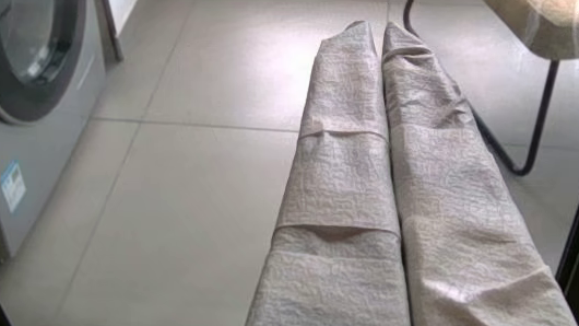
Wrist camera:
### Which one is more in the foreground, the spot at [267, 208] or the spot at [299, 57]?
The spot at [267, 208] sits closer.

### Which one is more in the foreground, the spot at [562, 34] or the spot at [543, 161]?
The spot at [562, 34] sits closer.

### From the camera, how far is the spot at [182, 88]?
Its depth is about 1.8 meters.

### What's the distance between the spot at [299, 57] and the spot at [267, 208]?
0.5 meters or so.

